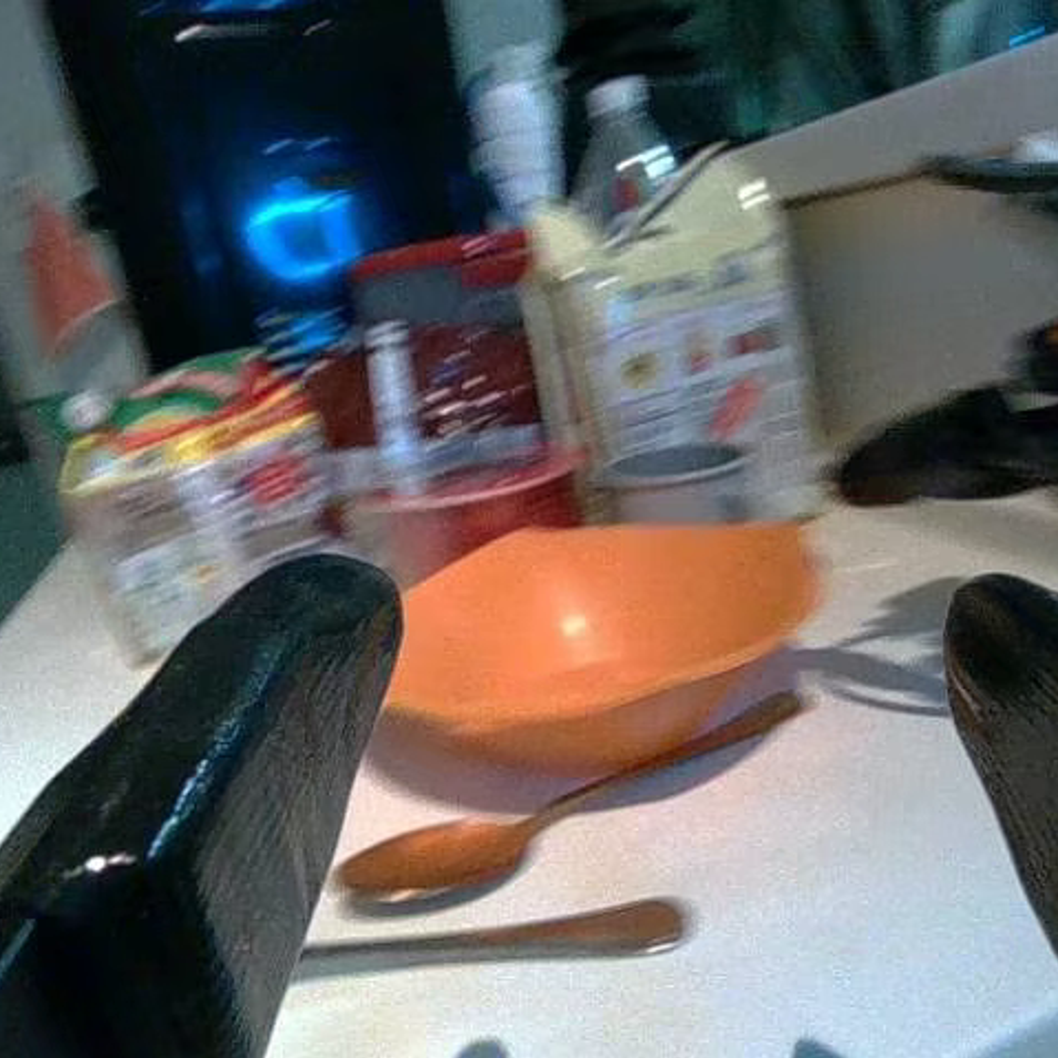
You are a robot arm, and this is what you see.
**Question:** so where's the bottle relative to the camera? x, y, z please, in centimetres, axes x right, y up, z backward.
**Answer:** (2.3, 24.0, -58.9)

